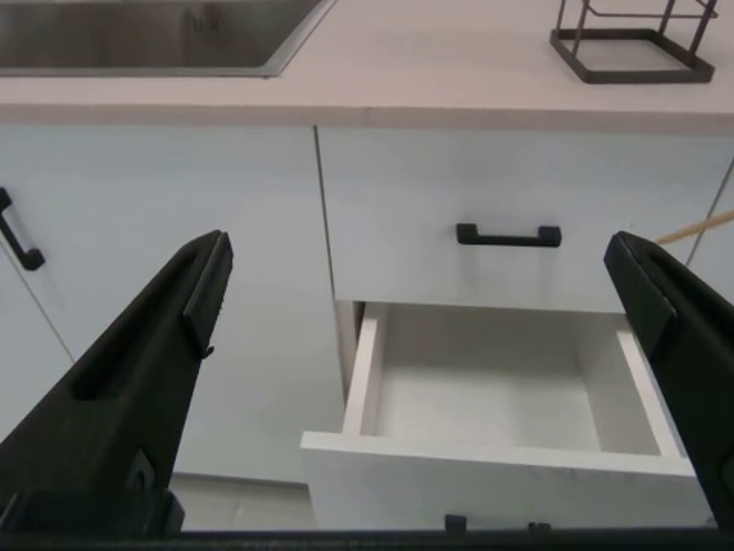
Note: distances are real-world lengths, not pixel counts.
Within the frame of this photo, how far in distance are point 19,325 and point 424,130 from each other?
0.598 meters

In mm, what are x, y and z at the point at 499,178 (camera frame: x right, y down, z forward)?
(127, -92, 479)

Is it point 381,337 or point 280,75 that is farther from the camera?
point 381,337

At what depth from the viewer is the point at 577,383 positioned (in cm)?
70.3

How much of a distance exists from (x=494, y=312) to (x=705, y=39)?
1.478 feet

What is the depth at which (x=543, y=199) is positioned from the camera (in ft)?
1.597

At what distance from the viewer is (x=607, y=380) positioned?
61.6cm

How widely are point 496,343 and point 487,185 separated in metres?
0.346

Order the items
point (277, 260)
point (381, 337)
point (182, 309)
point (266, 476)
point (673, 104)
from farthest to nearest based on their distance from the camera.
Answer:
point (266, 476), point (381, 337), point (277, 260), point (673, 104), point (182, 309)

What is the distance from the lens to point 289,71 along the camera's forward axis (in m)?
0.521

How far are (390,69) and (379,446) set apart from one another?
366mm

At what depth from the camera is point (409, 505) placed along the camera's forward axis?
19.31 inches

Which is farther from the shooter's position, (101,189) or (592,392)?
(592,392)

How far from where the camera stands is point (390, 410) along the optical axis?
26.97 inches

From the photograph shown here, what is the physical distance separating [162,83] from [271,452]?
0.557 m

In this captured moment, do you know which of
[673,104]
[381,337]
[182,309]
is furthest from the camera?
[381,337]

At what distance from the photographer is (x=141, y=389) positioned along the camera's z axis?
8.5 centimetres

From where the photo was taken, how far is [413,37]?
0.627m

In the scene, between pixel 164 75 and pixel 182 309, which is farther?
pixel 164 75

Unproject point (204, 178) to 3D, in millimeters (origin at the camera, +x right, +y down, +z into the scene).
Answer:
(-162, -97, 514)

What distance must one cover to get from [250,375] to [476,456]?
36.2 centimetres

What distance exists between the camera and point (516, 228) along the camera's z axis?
0.511 m

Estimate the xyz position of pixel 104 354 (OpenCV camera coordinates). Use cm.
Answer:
(-4.6, 1.4, 9.0)
